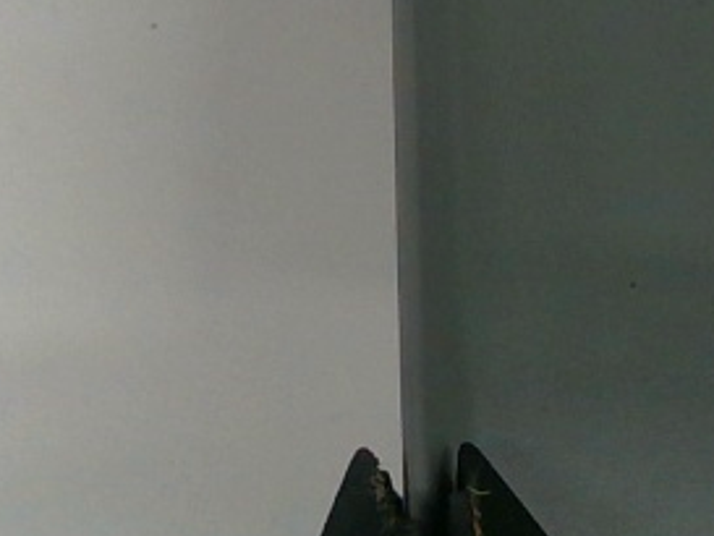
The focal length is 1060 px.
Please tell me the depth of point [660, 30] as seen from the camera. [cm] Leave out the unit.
12.8
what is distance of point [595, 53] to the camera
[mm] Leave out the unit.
126
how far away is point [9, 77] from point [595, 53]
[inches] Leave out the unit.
7.3
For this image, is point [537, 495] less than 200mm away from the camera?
yes
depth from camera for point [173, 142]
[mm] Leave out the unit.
265
